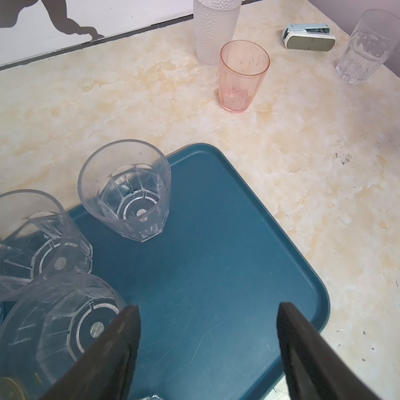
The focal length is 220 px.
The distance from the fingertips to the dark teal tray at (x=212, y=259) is 18 centimetres.
